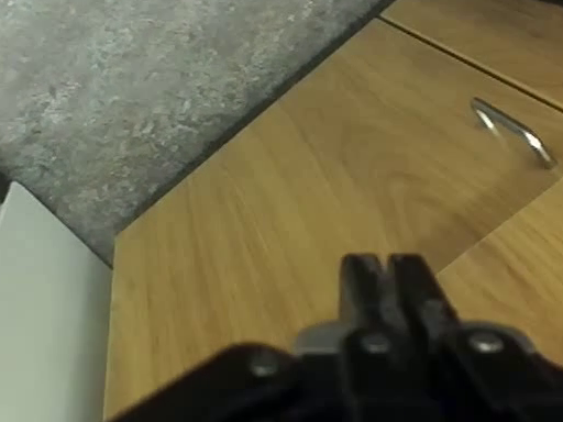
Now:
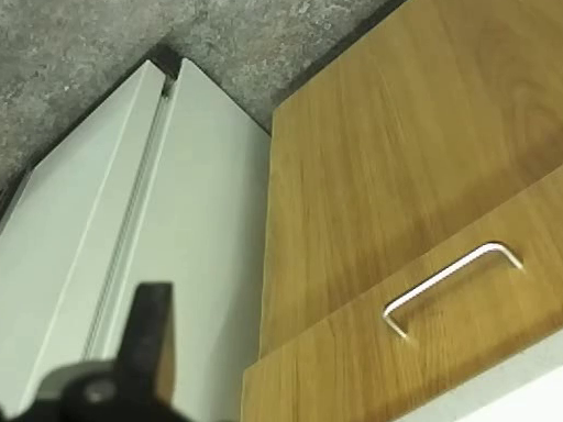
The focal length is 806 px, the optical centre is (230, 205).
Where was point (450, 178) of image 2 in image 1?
[326, 285]
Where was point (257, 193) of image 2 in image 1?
[97, 330]
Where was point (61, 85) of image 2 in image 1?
out of view
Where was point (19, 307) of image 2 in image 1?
out of view
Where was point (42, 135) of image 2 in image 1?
out of view
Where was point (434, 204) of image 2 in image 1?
[311, 316]
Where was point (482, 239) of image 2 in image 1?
hidden
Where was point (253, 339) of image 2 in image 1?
out of view
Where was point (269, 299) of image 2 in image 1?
out of view
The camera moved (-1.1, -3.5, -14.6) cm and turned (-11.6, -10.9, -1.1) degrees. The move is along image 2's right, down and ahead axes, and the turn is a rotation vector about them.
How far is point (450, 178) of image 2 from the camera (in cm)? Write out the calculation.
Same point in image 1: (326, 285)
Lens distortion: small
Without the rotation = (326, 285) rotated by (11.6, 10.9, 1.1) degrees = (488, 124)
Disparity in y = 124 - 178 = -54 px
Pixels from centre = 124 - 205 = -81 px
Depth = (focal length · move down - pixels from centre · move ahead) / disparity = (806 · (-3.5) - (-81) · (-14.6)) / (-54) = (-2821 - 1182.6) / (-54) = -4003.6 / (-54) = 74.1 cm
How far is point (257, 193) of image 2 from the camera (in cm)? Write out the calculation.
Same point in image 1: (97, 330)
Lens distortion: small
Without the rotation = (97, 330) rotated by (11.6, 10.9, 1.1) degrees = (252, 164)
Disparity in y = 164 - 193 = -29 px
Pixels from centre = 164 - 205 = -41 px
Depth = (focal length · move down - pixels from centre · move ahead) / disparity = (806 · (-3.5) - (-41) · (-14.6)) / (-29) = (-2821 - 598.6) / (-29) = -3419.6 / (-29) = 117.9 cm
